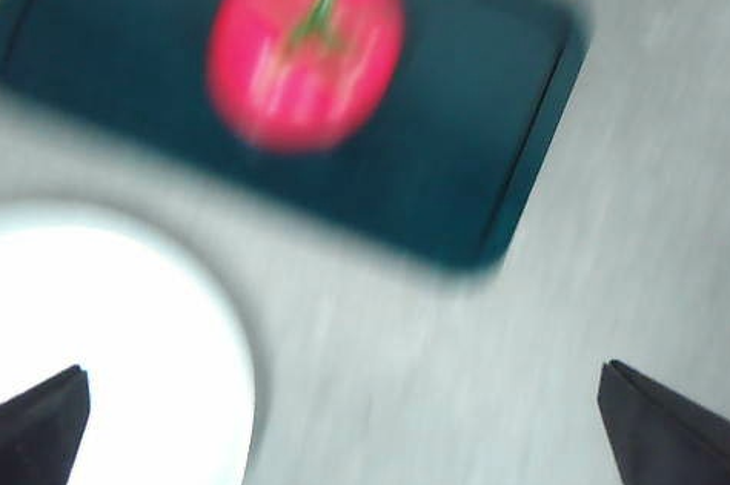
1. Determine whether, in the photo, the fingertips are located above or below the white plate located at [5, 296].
below
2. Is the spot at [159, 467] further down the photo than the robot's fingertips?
yes
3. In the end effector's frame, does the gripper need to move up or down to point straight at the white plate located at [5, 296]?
down
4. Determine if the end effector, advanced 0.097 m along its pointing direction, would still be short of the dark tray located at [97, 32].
yes
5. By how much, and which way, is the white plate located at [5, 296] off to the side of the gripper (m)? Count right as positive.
-0.156
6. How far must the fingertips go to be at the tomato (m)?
0.184
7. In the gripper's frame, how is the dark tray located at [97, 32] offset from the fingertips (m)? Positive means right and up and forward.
-0.117, 0.036, 0.234
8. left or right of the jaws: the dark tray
left
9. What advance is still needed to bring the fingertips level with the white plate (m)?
0.181
